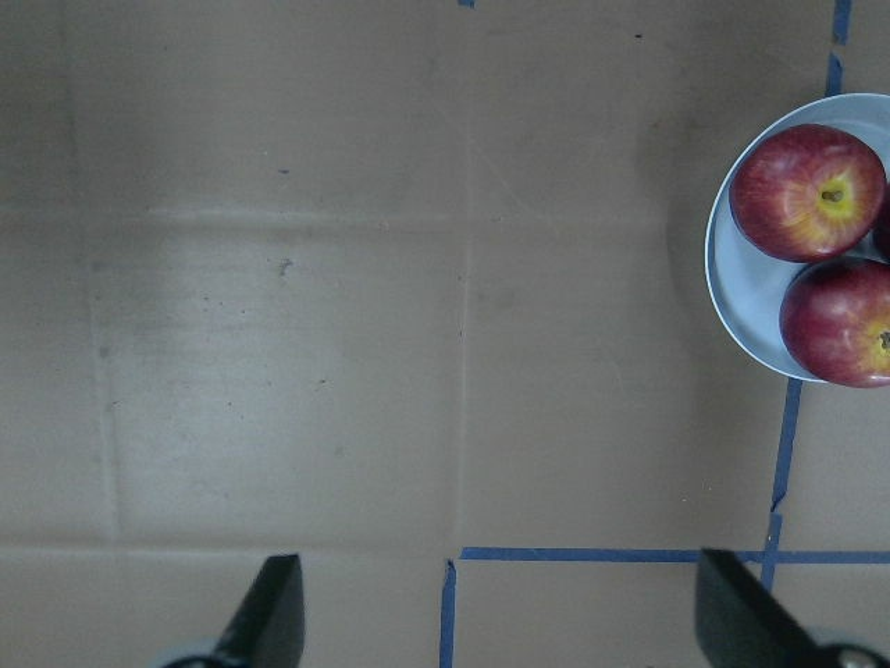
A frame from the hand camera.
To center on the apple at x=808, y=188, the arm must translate right.
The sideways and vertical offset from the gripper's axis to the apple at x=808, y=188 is 7.2 inches right and 4.6 inches up.
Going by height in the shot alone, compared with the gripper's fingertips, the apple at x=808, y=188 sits higher.
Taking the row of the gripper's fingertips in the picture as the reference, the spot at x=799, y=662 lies below it.
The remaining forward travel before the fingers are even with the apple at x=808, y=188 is 8.2 inches.
